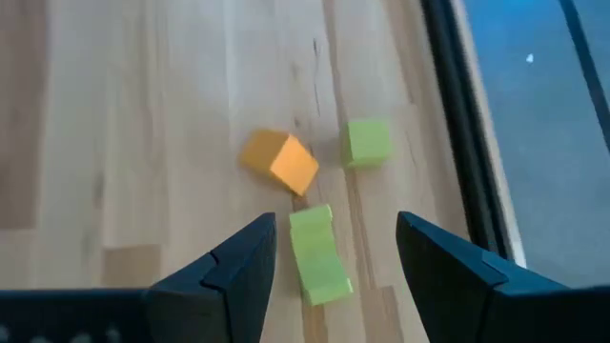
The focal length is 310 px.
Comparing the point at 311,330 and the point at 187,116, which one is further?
the point at 187,116

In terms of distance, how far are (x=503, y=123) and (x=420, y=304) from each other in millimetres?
1485

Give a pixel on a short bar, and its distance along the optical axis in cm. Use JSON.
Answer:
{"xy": [319, 256], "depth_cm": 22.2}

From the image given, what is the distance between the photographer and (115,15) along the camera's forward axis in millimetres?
253

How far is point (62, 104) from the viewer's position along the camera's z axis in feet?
0.760

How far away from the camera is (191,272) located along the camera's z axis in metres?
0.065

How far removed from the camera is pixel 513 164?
4.189ft

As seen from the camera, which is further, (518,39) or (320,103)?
(518,39)

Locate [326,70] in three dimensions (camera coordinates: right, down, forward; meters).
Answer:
(0.014, -0.089, 0.268)

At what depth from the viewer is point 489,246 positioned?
234 mm

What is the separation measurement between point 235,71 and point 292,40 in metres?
0.058

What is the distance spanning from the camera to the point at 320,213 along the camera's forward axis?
20.9cm

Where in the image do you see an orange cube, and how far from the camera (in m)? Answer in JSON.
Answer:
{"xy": [279, 161], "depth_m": 0.215}

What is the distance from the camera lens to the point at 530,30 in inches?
57.24

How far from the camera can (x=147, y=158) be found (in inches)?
9.12

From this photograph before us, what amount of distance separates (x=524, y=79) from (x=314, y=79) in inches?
59.81

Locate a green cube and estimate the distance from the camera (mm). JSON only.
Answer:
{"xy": [367, 143], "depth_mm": 224}

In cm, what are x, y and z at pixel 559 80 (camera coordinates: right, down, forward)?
(115.0, -42.6, 141.2)

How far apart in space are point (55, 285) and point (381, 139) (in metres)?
0.247

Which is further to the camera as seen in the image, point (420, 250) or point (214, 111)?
point (214, 111)
